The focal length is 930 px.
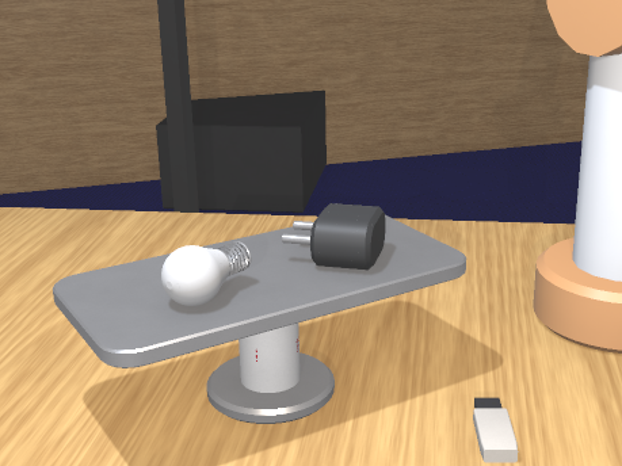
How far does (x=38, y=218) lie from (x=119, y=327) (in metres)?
0.361

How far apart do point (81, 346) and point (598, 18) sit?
322mm

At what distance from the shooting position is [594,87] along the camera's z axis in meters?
0.479

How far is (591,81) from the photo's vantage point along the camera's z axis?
0.484 metres

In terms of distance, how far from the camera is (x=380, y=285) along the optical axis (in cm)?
42.2

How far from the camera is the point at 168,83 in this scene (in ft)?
8.102

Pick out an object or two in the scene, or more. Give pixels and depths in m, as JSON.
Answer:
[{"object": "charger", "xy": [343, 236], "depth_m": 0.427}, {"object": "plug", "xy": [493, 431], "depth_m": 0.413}, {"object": "bulb", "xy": [202, 271], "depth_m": 0.391}]

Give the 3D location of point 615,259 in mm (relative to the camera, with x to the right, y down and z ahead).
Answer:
(163, 14, 493)

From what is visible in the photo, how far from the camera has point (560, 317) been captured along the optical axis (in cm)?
50.4

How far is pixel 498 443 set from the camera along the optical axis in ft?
1.325

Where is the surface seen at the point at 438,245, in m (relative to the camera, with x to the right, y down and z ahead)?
(0.064, 0.007, 0.465)

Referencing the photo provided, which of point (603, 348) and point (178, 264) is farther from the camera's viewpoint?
point (603, 348)

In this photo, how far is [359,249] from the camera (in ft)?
1.397

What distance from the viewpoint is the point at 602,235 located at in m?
0.494

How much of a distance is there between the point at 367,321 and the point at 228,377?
0.349 feet

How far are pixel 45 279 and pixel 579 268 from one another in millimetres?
335
